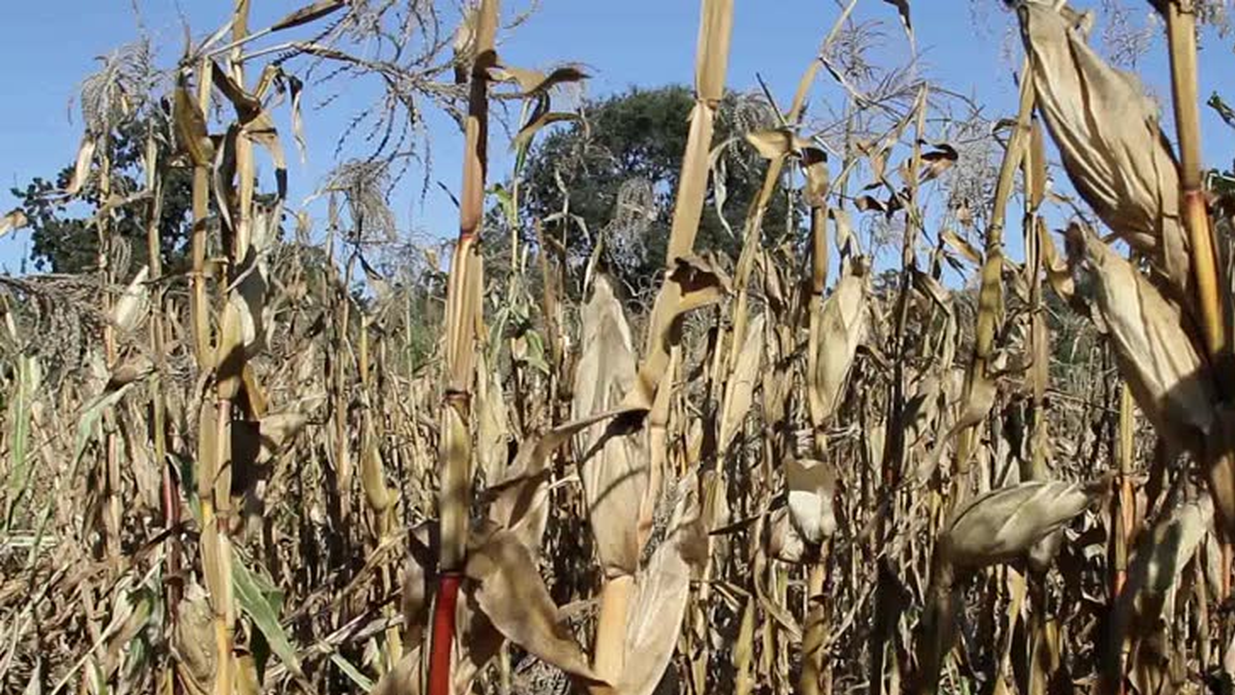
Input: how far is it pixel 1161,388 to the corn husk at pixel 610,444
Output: 0.50 m
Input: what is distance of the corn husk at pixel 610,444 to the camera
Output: 1.80 m
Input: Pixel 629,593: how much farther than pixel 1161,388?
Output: 0.25 m
